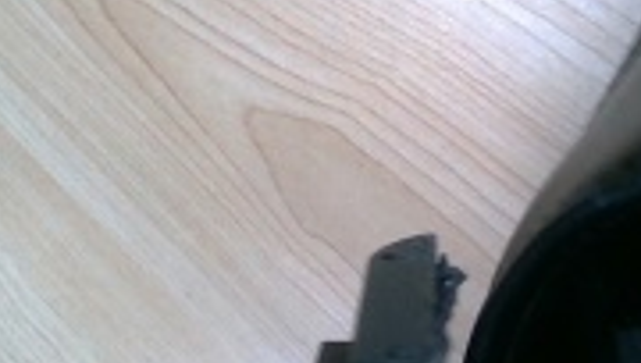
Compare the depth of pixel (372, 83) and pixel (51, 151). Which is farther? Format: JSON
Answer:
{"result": "pixel (51, 151)"}
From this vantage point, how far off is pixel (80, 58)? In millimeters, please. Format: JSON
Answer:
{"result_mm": 220}
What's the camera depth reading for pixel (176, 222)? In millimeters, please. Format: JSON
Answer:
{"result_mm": 196}
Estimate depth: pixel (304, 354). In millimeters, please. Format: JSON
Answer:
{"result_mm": 174}
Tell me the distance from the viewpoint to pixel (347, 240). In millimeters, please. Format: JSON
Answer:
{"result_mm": 173}
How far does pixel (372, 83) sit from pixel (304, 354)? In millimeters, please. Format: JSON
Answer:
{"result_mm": 62}
